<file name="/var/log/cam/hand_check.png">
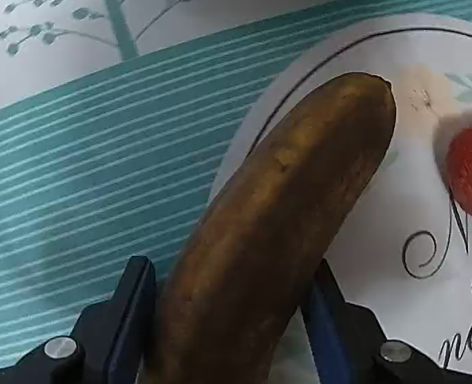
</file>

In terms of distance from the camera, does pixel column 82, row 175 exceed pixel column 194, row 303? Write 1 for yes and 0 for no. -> 1
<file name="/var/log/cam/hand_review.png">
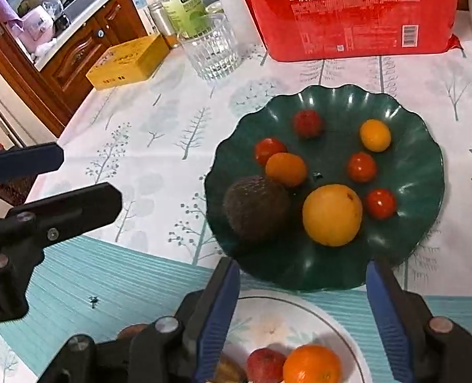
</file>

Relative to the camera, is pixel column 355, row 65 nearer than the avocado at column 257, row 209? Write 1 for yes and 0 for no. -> 0
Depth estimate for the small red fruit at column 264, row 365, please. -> I'd estimate 218 mm.
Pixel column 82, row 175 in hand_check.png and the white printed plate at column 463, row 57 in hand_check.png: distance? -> Around 153 mm.
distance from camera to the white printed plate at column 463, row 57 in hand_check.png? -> The camera is 148 mm from the white printed plate at column 463, row 57 in hand_check.png.
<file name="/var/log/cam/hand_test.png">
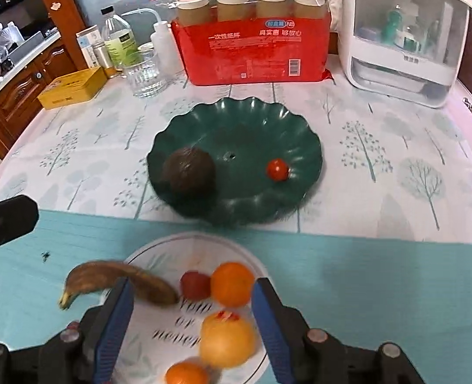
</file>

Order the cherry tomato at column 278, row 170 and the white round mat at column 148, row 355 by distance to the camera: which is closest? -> Closer: the white round mat
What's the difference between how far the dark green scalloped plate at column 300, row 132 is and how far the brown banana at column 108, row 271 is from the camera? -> My estimate is 127 mm.
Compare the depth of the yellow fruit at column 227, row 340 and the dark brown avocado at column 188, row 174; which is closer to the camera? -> The closer one is the yellow fruit.
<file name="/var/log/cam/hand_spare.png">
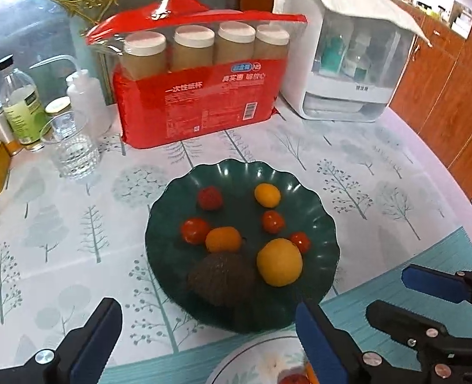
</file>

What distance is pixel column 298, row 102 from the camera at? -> 510 mm or so.
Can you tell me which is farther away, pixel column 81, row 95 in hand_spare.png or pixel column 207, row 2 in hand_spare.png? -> Farther: pixel column 207, row 2 in hand_spare.png
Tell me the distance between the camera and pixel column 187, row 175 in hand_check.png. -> I'd say 134 mm.
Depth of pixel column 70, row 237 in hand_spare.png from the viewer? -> Looks like 318 mm.
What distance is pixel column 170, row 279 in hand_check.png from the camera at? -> It's roughly 102 mm from the lens.
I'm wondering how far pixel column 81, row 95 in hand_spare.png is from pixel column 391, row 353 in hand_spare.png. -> Around 601 mm.
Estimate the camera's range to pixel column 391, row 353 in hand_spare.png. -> 266 mm or so.
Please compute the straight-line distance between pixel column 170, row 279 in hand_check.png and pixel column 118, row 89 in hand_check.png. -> roughly 69 mm
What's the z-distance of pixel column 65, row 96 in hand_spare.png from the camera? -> Roughly 431 mm from the viewpoint.
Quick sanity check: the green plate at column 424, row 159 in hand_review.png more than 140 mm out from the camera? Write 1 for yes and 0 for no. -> 1
